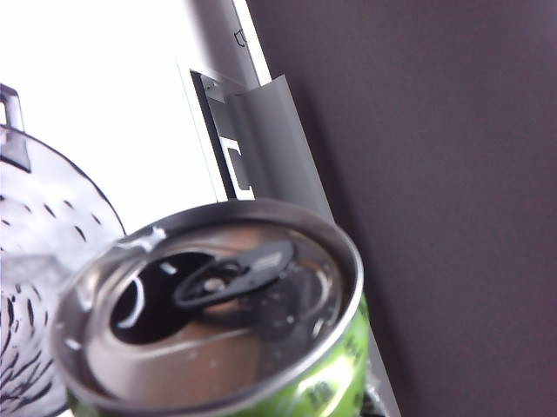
**Question:** Camera-to-point (433,393) range? Tell me briefly.
**Answer:** Looks like 38.0 centimeters.

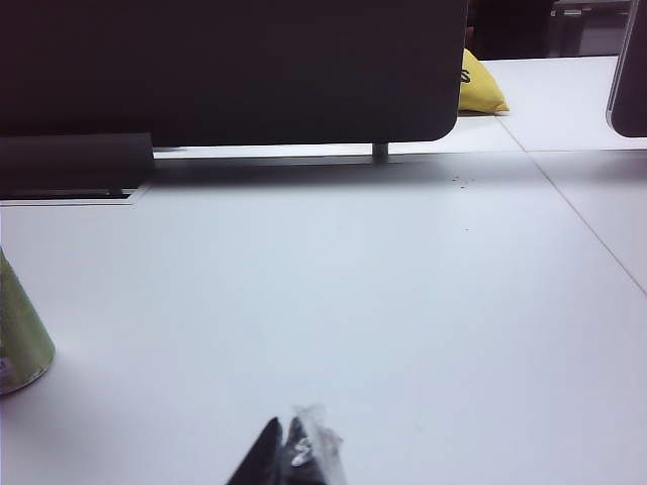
**Question:** Camera-to-can seen at (19,328) range? Tell me briefly.
**Answer:** Looks like 30.2 centimeters.

